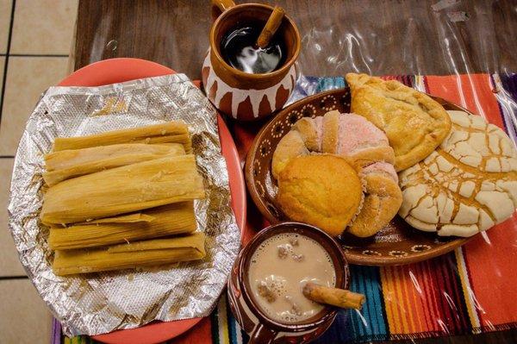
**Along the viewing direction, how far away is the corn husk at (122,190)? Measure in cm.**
74.6 cm from the camera.

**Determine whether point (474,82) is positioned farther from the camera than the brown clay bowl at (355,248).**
yep

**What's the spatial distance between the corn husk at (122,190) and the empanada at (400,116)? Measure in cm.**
Approximately 31.2 cm.

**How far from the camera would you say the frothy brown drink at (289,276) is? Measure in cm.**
Maybe 69.6 cm.

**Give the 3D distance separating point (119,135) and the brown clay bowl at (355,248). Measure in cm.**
Around 28.7 cm.

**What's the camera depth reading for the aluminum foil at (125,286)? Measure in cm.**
Its depth is about 75.5 cm.

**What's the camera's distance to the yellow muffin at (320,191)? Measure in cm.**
Estimated at 74.6 cm.

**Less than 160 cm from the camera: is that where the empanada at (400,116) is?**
yep

